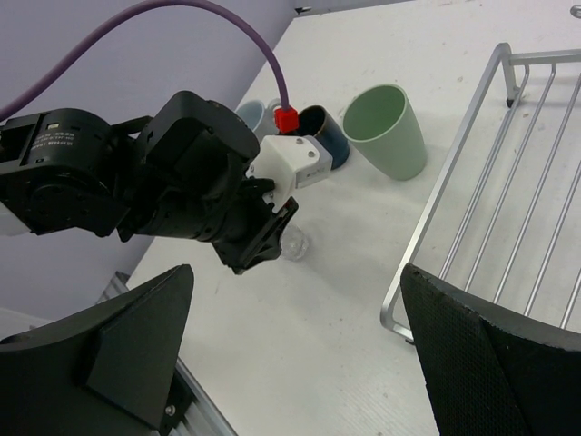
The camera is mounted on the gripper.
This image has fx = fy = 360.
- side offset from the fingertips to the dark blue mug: 26 mm to the right.
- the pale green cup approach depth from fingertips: 296 mm.
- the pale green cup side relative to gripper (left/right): Right.
